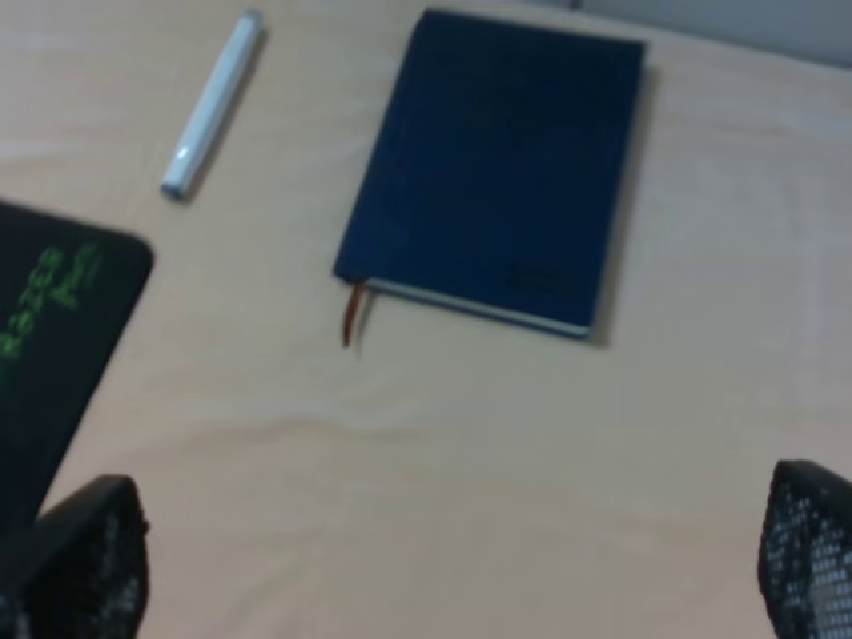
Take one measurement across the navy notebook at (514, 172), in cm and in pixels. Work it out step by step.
Physical size ≈ 15.1 cm
Opposite edges: (377, 145), (616, 192)
Size in the image = √((616 − 377)² + (192 − 145)²) = 244 px
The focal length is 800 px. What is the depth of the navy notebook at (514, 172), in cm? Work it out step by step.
Distance = focal length × physical size ÷ size in the image = 800 × 15.1 ÷ 244 = 49.5 cm
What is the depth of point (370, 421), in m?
0.459
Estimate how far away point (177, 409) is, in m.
0.464
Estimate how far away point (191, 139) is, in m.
0.520
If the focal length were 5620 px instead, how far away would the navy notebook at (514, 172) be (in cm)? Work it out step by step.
Distance = focal length × physical size ÷ size in the image = 5620 × 15.1 ÷ 244 = 347.8 cm
